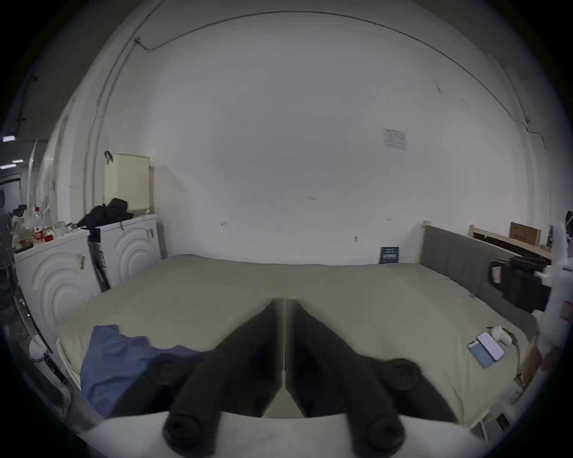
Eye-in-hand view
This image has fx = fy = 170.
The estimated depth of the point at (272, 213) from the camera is 118 cm.
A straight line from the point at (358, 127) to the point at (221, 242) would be 135 cm long.
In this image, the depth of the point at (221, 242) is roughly 124 cm.
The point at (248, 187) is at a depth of 115 cm.
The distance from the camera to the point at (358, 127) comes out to 103 cm.
